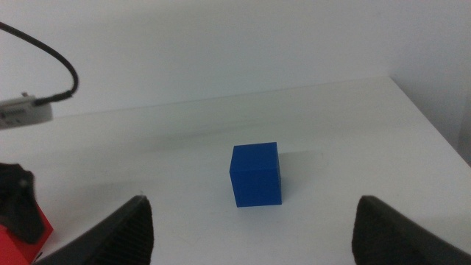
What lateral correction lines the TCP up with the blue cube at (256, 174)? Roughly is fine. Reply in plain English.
Best guess: 13 mm right.

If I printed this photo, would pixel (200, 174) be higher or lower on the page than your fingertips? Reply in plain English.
Pixel (200, 174) is higher in the photo.

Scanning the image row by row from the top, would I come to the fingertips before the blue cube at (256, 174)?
No.

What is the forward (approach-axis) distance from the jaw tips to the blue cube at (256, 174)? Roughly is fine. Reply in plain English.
The blue cube at (256, 174) is 198 mm ahead.

